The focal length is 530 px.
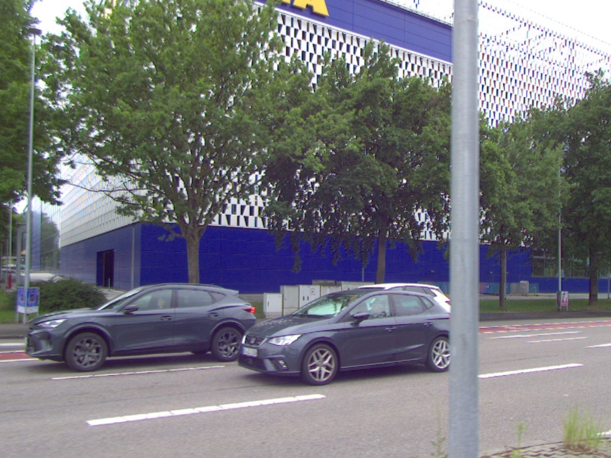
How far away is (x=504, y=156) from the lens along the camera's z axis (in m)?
31.2

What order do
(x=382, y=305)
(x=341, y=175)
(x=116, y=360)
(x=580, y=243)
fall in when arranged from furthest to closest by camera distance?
(x=580, y=243) → (x=341, y=175) → (x=116, y=360) → (x=382, y=305)

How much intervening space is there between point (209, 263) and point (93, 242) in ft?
56.7

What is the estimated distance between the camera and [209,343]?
10543 millimetres

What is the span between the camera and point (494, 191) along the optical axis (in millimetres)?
27320

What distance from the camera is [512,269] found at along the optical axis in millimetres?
55328

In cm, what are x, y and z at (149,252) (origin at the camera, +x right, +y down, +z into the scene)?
(-1043, 156, 3587)

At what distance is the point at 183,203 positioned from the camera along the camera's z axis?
2184cm

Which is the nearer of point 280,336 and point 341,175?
point 280,336

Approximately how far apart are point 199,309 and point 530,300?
33.3 m

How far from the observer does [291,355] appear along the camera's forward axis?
25.9ft

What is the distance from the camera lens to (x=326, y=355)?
8080 millimetres

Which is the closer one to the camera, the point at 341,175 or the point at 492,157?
the point at 341,175

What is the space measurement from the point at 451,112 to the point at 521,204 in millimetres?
29464

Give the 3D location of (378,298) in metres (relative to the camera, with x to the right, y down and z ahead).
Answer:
(1.30, 1.19, 9.35)

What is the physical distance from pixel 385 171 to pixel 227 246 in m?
17.5

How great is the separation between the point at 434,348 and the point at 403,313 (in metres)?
0.92

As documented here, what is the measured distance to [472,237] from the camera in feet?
10.1

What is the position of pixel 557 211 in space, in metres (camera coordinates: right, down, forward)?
(16.90, -1.11, 35.86)

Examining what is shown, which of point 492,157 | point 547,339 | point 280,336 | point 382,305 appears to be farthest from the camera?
point 492,157

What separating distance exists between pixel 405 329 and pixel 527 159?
2936 cm

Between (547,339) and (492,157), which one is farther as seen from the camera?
(492,157)

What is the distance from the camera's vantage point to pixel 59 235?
70.2 m
